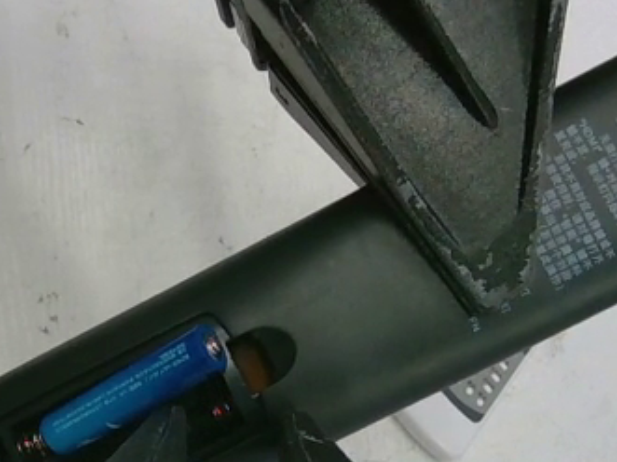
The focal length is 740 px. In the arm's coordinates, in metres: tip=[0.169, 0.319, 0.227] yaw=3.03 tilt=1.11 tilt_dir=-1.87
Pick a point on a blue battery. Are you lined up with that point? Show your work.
Blue battery: pixel (192, 358)
Where the gripper would land if lowered straight down: (228, 429)
Offset right in the picture ≈ -0.009 m
Offset up in the picture ≈ 0.013 m
Picture right, in the arm's axes = (cos(yaw), sin(yaw)) = (cos(3.03), sin(3.03)) = (-0.994, 0.111)
Picture up, in the arm's axes = (-sin(yaw), cos(yaw)) = (-0.111, -0.994)
Move = offset right × picture right + offset up × picture up = -0.009 × (-0.994, 0.111) + 0.013 × (-0.111, -0.994) = (0.008, -0.014) m
Target = tip + move = (0.169, 0.319) + (0.008, -0.014) = (0.177, 0.305) m
Length of the move = √(0.008² + (-0.014)²) = 0.016 m
Lined up (within 0.02 m)? 0.016 < 0.02, so yes
